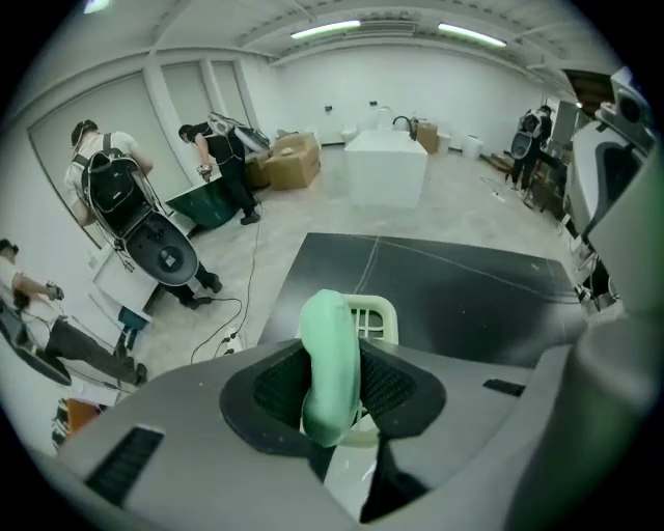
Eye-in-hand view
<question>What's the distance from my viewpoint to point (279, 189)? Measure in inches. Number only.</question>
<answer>86.4</answer>
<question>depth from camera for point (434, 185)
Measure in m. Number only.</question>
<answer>1.845</answer>
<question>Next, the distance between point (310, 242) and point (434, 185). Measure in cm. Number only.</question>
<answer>246.7</answer>
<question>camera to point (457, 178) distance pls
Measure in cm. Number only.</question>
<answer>195.9</answer>
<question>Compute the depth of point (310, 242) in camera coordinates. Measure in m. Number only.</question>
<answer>0.217</answer>
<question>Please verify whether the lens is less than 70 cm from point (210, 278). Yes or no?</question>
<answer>No</answer>
